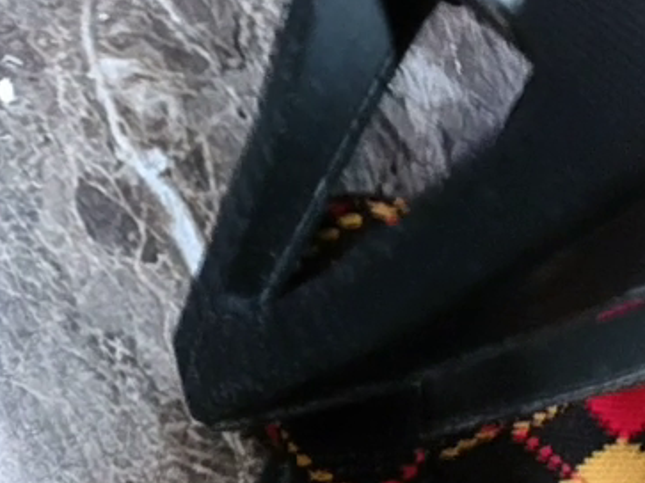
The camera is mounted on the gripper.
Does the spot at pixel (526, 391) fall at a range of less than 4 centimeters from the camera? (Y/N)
N
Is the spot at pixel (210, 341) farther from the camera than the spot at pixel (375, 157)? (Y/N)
N
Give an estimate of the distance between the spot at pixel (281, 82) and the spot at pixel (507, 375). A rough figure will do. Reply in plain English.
They're about 5 centimeters apart.
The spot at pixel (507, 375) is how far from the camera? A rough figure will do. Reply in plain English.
Looks like 8 centimeters.
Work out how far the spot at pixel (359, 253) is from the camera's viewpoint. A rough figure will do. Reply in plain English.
Its depth is about 5 centimeters.
